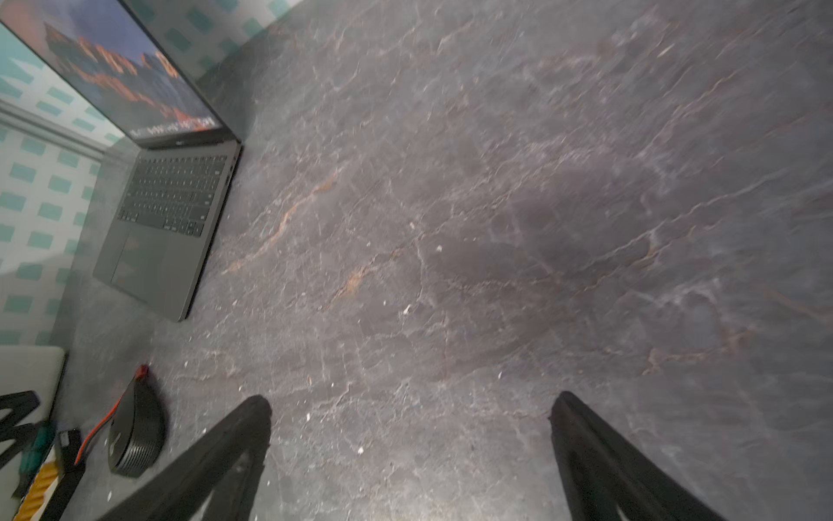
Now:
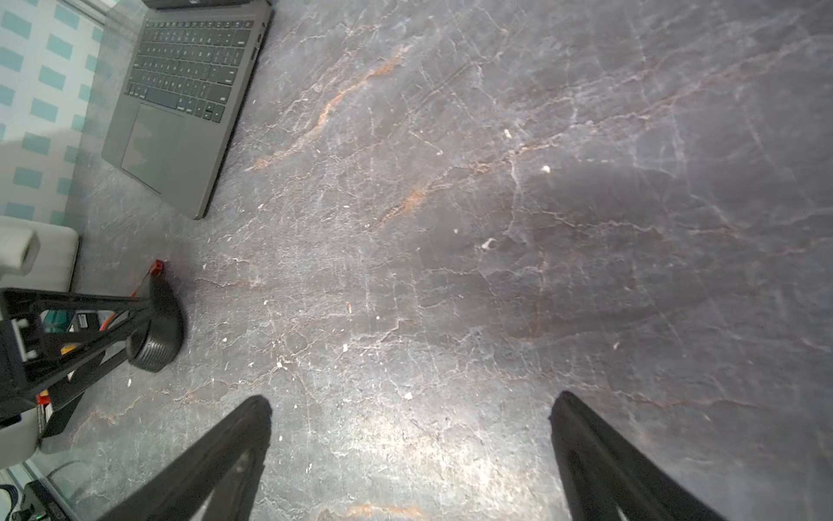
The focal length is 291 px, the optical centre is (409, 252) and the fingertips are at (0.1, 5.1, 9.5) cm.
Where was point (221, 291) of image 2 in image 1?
[200, 384]
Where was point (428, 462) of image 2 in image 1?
[380, 508]
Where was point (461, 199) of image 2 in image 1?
[386, 277]
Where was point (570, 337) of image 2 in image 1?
[469, 374]
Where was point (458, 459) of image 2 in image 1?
[402, 500]
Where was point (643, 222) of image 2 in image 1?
[503, 279]
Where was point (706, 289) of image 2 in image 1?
[547, 322]
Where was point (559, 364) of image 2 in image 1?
[464, 398]
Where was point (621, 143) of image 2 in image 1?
[482, 226]
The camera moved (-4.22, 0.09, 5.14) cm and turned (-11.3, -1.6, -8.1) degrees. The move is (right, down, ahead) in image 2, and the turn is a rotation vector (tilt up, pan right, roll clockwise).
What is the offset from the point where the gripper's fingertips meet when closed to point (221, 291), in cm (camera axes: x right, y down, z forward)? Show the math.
Match in image 1: (200, 384)
Lens distortion: small
Without the rotation = (200, 384) rotated by (11.3, 1.6, 8.1) degrees = (212, 291)
Parallax in x = 212 - 221 = -9 px, too small to triangulate
Estimated depth ~ 26.8 cm
Right of the camera ~ -17.4 cm
Down from the camera ~ 3.3 cm
From the fingertips = (right, down, depth) - fingertips = (-17.4, 3.3, 26.8) - (0.1, 5.1, 9.5) = (-17.5, -1.8, 17.3) cm
Would closing now pinch that exact spot? no
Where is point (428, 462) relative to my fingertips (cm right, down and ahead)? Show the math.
Match in image 1: (380, 508)
Lens distortion: small
Without the rotation = (380, 508) rotated by (11.3, 1.6, 8.1) degrees = (364, 415)
Parallax in x = 364 - 428 = -64 px
Pixels from centre = 364 - 409 = -45 px
Depth = (focal length * move right - pixels from centre * move ahead) / parallax = (291 * (-4.22) - (-45) * 5.14) / (-64) = (-1228.02 - (-231.3)) / (-64) = -996.72 / (-64) = 15.6 cm
Right of the camera ~ 1.0 cm
Down from the camera ~ 10.5 cm
From the fingertips = (right, down, depth) - fingertips = (1.0, 10.5, 15.6) - (0.1, 5.1, 9.5) = (0.9, 5.4, 6.1) cm
Would closing now pinch that exact spot? no
